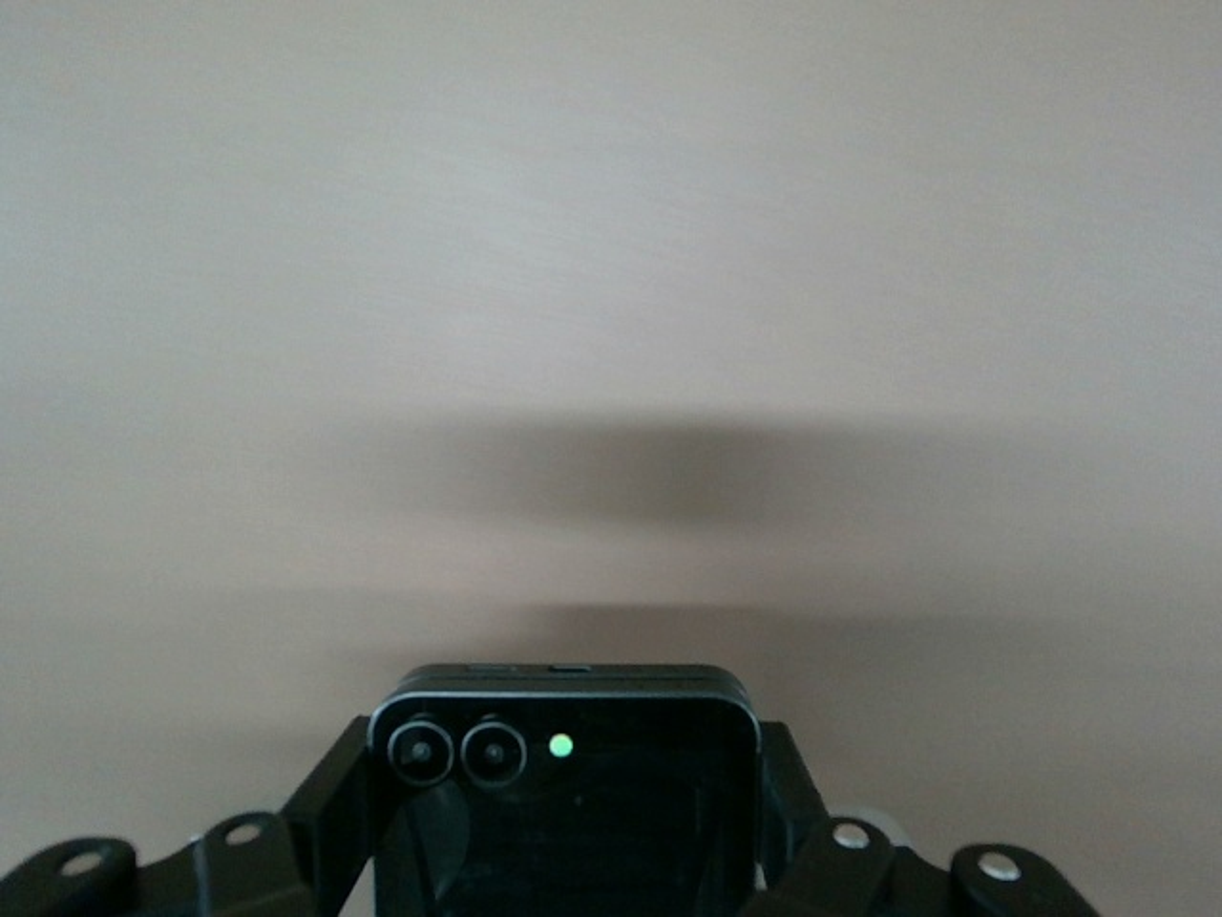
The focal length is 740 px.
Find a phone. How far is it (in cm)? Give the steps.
Pixel: (562, 791)
Edge pixels: (392, 790), (758, 790)
Apparent size = 758 - 392 = 366 px
Actual size: about 6.7 cm
Distance from the camera = focal length * actual size / apparent size = 740 * 6.7 / 366 = 13.5 cm
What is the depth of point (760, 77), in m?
0.199
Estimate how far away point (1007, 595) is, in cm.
22.2
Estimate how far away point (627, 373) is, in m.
0.213
